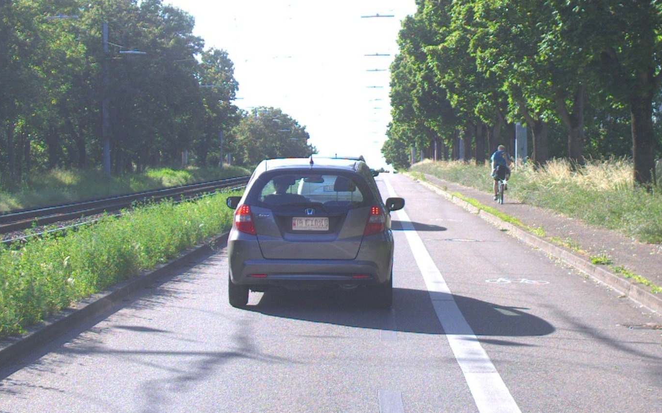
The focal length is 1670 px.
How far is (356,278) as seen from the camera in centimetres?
1585

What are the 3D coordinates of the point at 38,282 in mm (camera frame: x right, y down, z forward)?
(-2557, 664, 14577)

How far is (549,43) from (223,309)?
32.0 m

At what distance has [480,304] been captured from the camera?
17.7 m

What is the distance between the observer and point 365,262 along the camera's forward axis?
15819 millimetres

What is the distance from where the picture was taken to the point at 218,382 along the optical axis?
37.9ft

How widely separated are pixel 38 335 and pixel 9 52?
53.8m

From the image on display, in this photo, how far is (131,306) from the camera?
17050mm

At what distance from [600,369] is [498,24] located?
39.0 m

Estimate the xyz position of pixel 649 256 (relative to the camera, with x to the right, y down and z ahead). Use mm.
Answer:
(4450, 697, 23427)

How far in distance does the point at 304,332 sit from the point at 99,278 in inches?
124

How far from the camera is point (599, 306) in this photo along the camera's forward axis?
1781 centimetres

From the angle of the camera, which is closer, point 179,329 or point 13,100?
point 179,329

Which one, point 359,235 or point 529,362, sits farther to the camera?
point 359,235

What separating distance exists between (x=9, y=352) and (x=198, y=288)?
7221mm

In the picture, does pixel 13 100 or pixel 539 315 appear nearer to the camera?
pixel 539 315

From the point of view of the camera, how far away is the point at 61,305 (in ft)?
47.1

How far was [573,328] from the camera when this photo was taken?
15408 mm

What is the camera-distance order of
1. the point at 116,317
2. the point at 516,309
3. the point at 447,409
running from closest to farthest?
the point at 447,409
the point at 116,317
the point at 516,309

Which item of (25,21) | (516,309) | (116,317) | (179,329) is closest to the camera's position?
(179,329)

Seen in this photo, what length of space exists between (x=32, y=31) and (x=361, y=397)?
57890 millimetres

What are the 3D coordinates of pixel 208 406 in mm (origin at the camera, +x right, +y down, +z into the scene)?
(-755, 1223, 10272)

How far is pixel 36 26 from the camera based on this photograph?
239 feet
